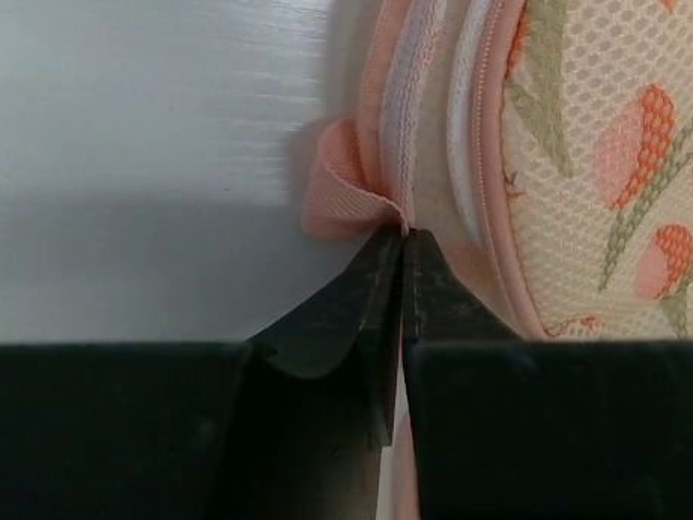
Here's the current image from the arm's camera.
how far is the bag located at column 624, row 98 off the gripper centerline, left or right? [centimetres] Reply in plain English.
Centering the tool tip on the bag located at column 624, row 98 calls for a sideways translation of 5.2 cm to the right.
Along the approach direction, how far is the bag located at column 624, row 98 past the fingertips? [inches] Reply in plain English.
The along-axis distance from the fingertips to the bag located at column 624, row 98 works out to 0.7 in.
